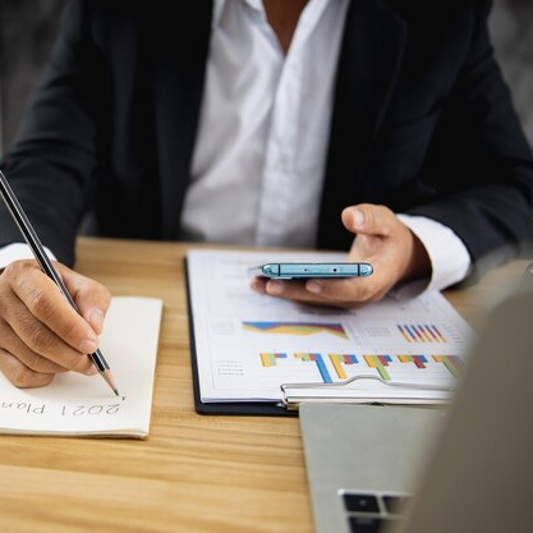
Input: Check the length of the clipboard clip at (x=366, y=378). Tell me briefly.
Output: Around 0.108 m long.
